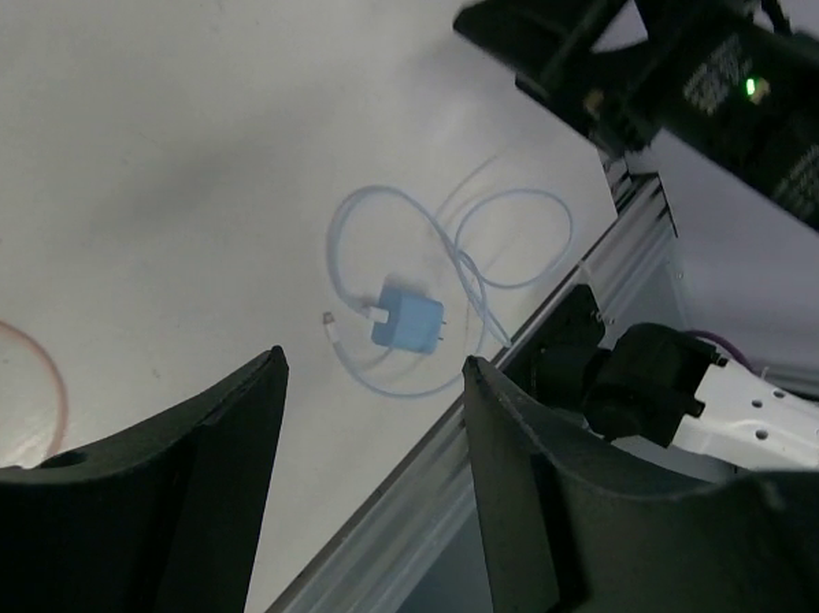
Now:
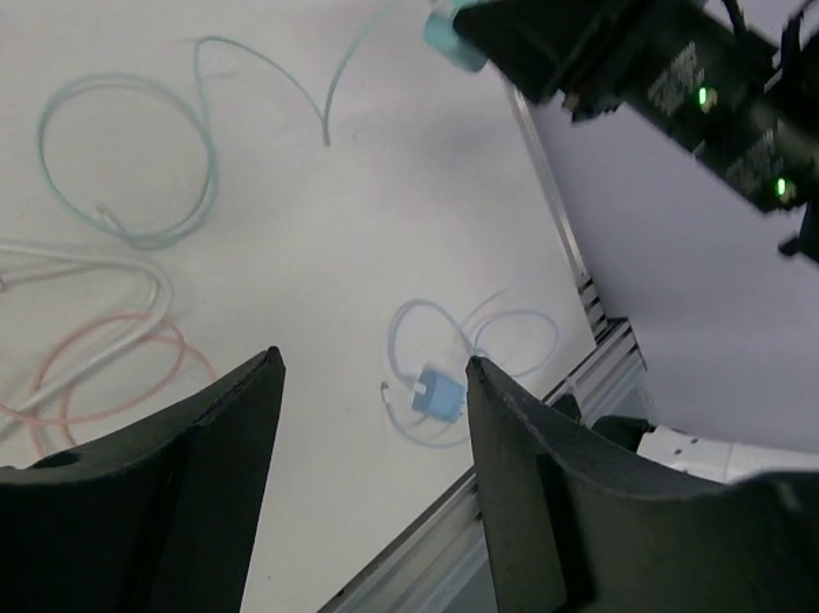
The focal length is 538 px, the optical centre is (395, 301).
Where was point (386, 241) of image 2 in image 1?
[311, 102]
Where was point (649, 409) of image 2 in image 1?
[678, 286]
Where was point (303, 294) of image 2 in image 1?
[180, 205]
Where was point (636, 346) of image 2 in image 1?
[666, 209]
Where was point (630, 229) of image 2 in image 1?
hidden
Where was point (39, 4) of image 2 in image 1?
out of view
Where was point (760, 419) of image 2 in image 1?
out of view
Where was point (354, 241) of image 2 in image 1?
[256, 108]
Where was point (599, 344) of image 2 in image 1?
[621, 212]
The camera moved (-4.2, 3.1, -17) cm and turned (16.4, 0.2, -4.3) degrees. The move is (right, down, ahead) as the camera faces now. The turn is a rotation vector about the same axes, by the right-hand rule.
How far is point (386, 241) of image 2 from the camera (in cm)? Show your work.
Match in image 1: (311, 102)
Lens distortion: small
Without the rotation = (311, 102) rotated by (-16.4, -0.2, 4.3) degrees = (323, 259)
Disparity in x = 323 - 386 = -63 px
Pixels from centre = 323 - 395 = -72 px
Depth = (focal length * move right - pixels from centre * move ahead) / disparity = (538 * (-4.2) - (-72) * (-17)) / (-63) = (-2259.6 - 1224) / (-63) = -3483.6 / (-63) = 55.3 cm
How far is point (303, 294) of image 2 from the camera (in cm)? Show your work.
Match in image 1: (180, 205)
Lens distortion: small
Without the rotation = (180, 205) rotated by (-16.4, -0.2, 4.3) degrees = (183, 344)
Disparity in x = 183 - 303 = -120 px
Pixels from centre = 183 - 395 = -212 px
Depth = (focal length * move right - pixels from centre * move ahead) / disparity = (538 * (-4.2) - (-212) * (-17)) / (-120) = (-2259.6 - 3604) / (-120) = -5863.6 / (-120) = 48.9 cm
